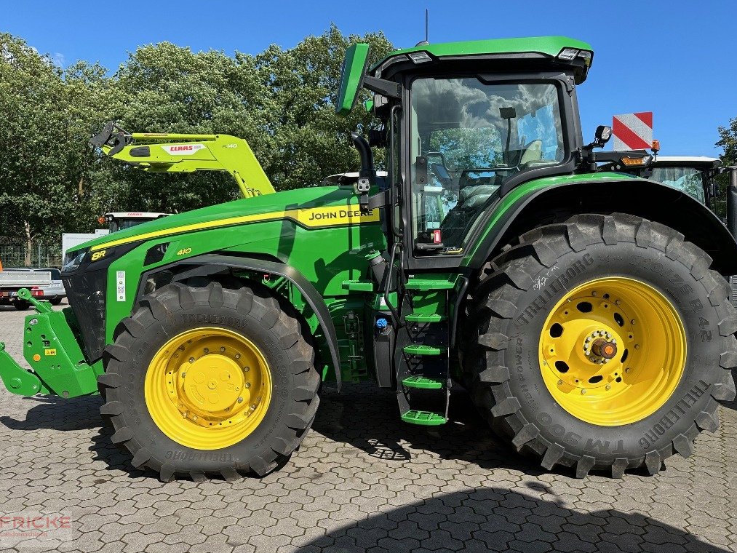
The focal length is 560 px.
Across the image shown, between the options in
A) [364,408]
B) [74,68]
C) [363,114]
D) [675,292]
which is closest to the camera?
[675,292]

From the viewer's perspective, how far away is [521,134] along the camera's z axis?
384cm

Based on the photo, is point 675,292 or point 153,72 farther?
point 153,72

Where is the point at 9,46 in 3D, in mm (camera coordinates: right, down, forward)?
(-23712, -15173, 36765)

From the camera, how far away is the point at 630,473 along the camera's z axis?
3576 millimetres

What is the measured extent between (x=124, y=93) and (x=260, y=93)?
6.83m

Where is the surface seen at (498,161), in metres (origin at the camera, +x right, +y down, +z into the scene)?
(0.89, -0.79, 3.84)

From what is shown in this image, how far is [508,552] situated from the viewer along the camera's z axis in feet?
8.87

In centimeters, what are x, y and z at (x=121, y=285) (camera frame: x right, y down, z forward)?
(-183, 7, 411)

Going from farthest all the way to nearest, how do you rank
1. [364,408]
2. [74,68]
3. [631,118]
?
1. [74,68]
2. [631,118]
3. [364,408]

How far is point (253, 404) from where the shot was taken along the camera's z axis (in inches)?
147

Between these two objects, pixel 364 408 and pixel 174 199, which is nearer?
pixel 364 408

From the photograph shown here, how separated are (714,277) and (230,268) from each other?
3.12m

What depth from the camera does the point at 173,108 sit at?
21.0 m

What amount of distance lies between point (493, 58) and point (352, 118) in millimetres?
18871

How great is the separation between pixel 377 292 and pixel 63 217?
91.5 feet

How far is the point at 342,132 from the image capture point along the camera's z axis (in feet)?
85.7

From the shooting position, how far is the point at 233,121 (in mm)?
21596

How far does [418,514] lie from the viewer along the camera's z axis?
121 inches

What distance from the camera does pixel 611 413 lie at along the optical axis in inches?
142

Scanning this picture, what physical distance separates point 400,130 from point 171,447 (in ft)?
8.35

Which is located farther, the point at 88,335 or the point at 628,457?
the point at 88,335

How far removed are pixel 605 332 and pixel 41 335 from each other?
3.95m
